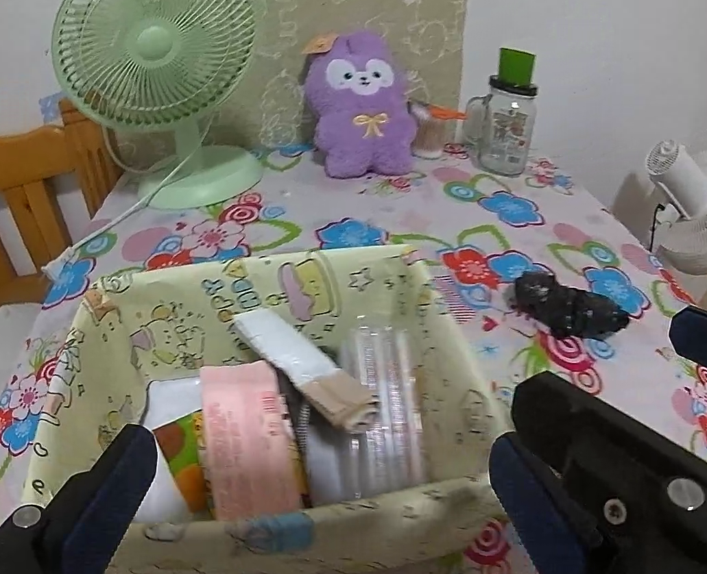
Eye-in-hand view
- Is the point at <578, 144> more in the foreground than the fabric box at pixel <286, 538>? Yes or no?
- No
- Give the depth of the point at <84, 568> relative to the camera. Use a full sentence.
- The camera sees the point at <84, 568> at a depth of 6.1 cm.
- Could you estimate how far the point at <156, 251> is from the camera? Use a full sentence.
- The image puts the point at <156, 251> at a depth of 41.1 cm.
- The point at <578, 144> to the point at <156, 251>, how far? Reply in plain English.
- Straight-line distance, the point at <578, 144> to the point at <156, 251>: 77.8 cm.
- Let me know whether the point at <465, 458> is farther from the camera than 8 cm. Yes or no?
- Yes
